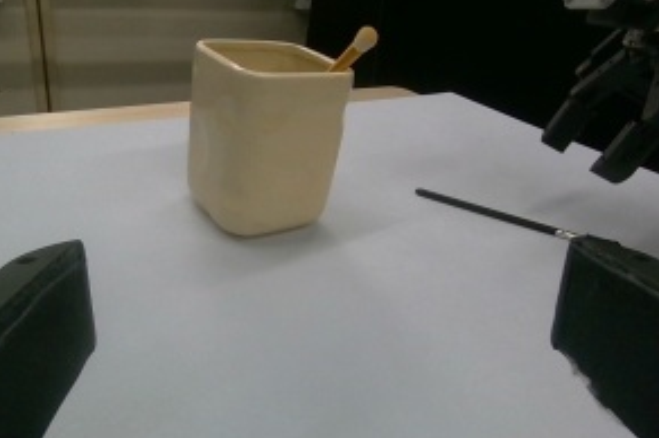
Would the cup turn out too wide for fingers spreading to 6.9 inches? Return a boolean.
False
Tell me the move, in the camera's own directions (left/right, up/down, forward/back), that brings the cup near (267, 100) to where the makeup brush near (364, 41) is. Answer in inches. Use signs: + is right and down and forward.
[2.2, -1.5, 0.7]
